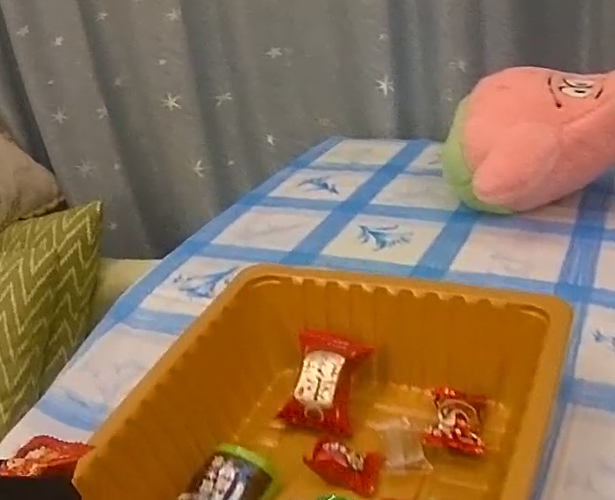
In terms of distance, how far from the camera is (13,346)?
86.3cm

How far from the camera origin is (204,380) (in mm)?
385

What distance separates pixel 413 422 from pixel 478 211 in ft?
0.974

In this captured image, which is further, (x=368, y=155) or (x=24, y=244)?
(x=24, y=244)

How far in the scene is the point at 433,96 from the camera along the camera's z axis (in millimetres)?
852

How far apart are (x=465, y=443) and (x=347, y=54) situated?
2.113ft

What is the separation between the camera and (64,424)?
0.431m

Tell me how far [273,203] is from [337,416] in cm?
36.8

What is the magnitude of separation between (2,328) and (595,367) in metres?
0.775

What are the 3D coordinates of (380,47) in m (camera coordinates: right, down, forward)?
(0.089, -0.268, 0.834)

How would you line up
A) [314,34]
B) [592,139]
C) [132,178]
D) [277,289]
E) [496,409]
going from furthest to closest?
[132,178] → [314,34] → [592,139] → [277,289] → [496,409]

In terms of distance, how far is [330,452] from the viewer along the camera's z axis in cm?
34.0

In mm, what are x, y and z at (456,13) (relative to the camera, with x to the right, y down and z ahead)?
(177, -303, 781)

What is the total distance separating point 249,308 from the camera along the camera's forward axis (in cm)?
43.2

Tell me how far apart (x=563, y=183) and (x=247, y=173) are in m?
0.581

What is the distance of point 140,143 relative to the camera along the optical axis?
1169 mm

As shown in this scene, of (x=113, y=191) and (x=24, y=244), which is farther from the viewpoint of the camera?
(x=113, y=191)

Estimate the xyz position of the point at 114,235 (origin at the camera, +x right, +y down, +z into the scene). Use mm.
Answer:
(-372, -38, 1247)

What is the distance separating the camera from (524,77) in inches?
22.64

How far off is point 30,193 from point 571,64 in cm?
93.6

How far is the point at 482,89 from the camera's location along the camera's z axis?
59.4 cm

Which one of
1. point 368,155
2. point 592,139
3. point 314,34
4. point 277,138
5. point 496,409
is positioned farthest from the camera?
point 277,138

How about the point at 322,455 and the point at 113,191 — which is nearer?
the point at 322,455
